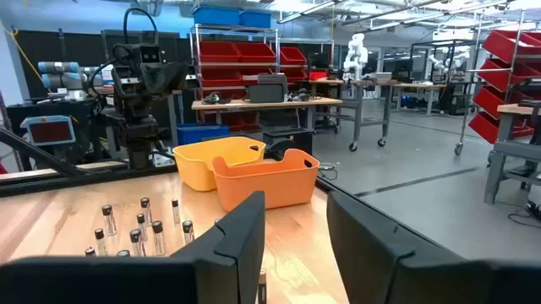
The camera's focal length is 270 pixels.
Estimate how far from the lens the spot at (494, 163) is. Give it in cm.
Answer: The depth is 231.5 cm.
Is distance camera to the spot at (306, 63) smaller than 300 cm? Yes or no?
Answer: No.
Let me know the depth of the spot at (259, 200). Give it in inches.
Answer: About 3.8 in.
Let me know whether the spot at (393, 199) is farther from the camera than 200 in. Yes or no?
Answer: No.
